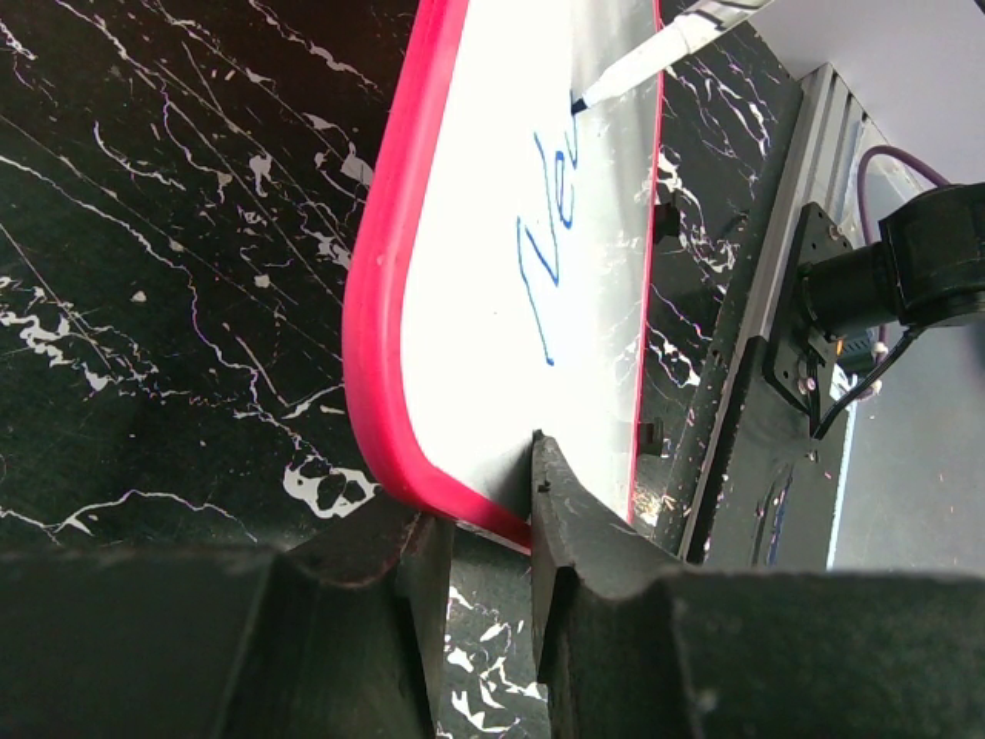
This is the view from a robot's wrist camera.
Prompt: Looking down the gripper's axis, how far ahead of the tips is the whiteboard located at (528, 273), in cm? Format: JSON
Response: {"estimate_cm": 2.3}

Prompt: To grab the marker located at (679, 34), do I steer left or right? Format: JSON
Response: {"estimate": "right"}

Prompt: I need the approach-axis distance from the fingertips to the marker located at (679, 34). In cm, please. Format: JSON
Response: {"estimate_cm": 8.5}

